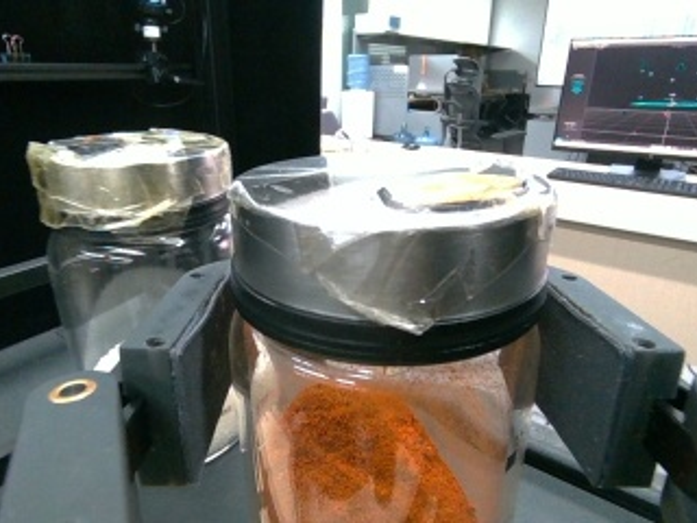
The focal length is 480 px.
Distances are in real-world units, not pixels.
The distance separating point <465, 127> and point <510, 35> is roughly 1.77 m.
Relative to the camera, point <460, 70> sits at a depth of 3.58 m.
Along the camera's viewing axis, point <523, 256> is 0.07 m out.
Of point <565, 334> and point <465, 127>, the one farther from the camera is point <465, 127>.
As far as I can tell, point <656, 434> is 0.08 m from the camera.
